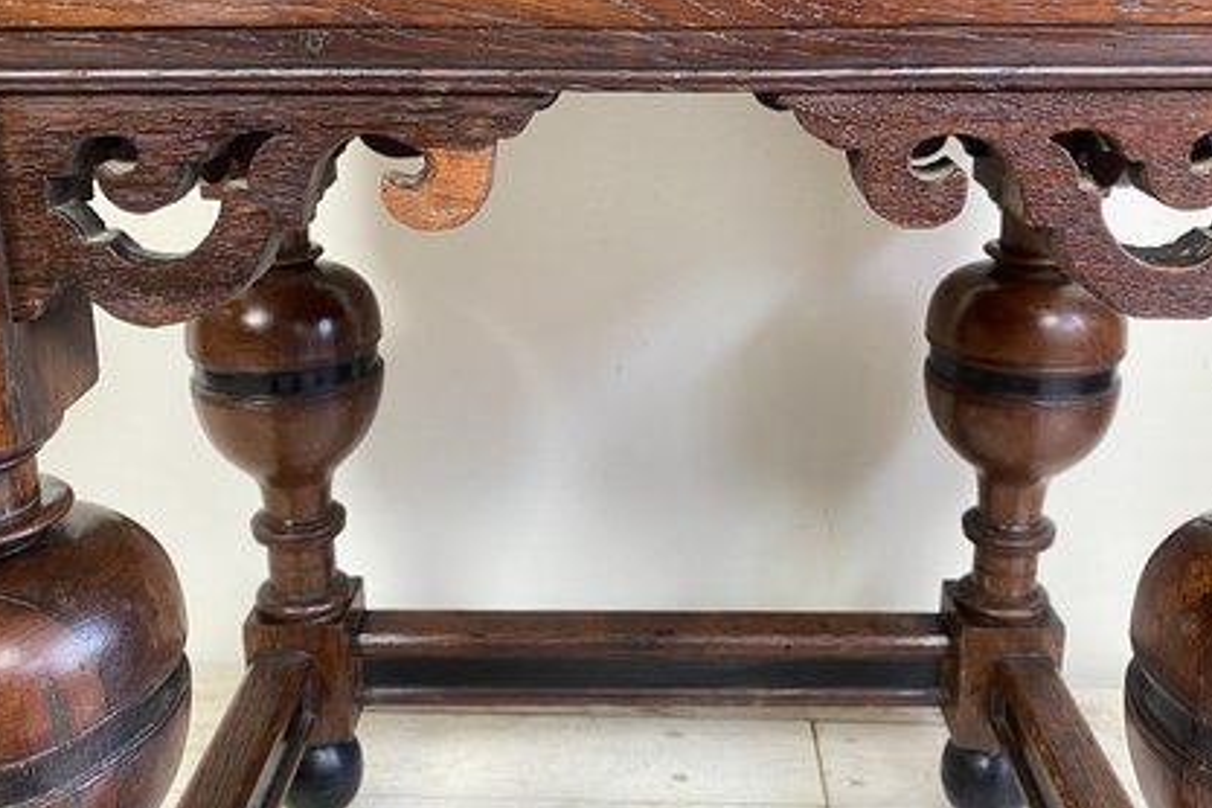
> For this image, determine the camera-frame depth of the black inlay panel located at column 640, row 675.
The distance from the camera to the black inlay panel located at column 640, row 675 comes out to 5 feet.
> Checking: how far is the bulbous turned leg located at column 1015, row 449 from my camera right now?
The distance between the lens and the bulbous turned leg located at column 1015, row 449 is 5 feet.
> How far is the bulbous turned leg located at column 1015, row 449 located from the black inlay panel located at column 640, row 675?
The vector from the bulbous turned leg located at column 1015, row 449 to the black inlay panel located at column 640, row 675 has a length of 1 foot.
